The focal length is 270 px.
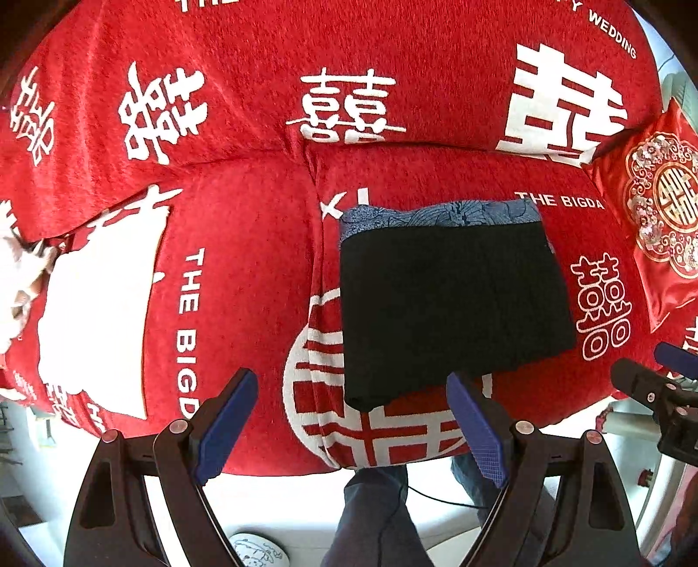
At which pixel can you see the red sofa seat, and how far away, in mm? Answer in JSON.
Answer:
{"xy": [244, 271], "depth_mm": 357}

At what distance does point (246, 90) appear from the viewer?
0.296 m

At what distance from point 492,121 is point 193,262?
540 mm

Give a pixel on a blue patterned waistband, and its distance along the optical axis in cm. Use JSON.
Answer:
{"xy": [441, 215], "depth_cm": 27.7}

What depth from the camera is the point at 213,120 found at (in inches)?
12.39

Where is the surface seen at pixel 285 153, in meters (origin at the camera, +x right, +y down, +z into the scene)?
(-0.108, -0.237, 0.393)

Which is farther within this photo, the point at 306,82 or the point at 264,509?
the point at 264,509

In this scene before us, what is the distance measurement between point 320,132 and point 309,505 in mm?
958

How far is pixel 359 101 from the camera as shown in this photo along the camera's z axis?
0.339 meters

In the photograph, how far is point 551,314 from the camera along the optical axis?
0.241 meters

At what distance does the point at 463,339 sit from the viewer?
243mm

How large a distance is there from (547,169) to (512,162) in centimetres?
9.1

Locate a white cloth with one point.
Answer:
(17, 279)

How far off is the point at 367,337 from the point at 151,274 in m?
0.358

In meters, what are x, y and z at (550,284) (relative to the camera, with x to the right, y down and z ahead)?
(0.229, -0.014, 0.249)

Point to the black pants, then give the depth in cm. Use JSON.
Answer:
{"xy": [449, 305], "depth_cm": 25.1}

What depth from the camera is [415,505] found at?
645mm

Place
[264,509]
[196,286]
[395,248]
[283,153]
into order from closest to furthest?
[395,248]
[196,286]
[283,153]
[264,509]

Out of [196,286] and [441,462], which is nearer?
[196,286]

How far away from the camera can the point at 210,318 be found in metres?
0.331

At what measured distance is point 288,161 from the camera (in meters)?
0.429
